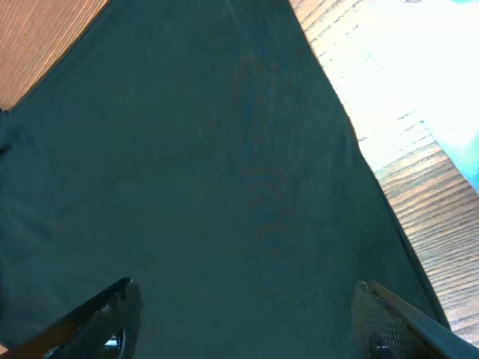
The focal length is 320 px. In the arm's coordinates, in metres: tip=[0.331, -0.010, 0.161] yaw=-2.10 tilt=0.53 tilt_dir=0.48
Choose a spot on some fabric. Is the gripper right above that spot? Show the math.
Fabric: pixel (170, 173)
Going straight down, the gripper lands at: (346, 193)
Offset right in the image ~ -0.171 m
Offset up in the image ~ 0.004 m
Image right, in the arm's axes = (cos(yaw), sin(yaw)) = (cos(-2.10), sin(-2.10)) = (-0.505, -0.863)
Image up, in the arm's axes = (-sin(yaw), cos(yaw)) = (0.863, -0.505)
Move = offset right * image right + offset up * image up = -0.171 * (-0.505, -0.863) + 0.004 * (0.863, -0.505) = (0.090, 0.146) m
New position = tip + move = (0.331, -0.010) + (0.090, 0.146) = (0.421, 0.136) m
Distance to move = sqrt(0.090**2 + 0.146**2) = 0.172 m
Lined up (within 0.02 m)? 0.172 >= 0.02, so no
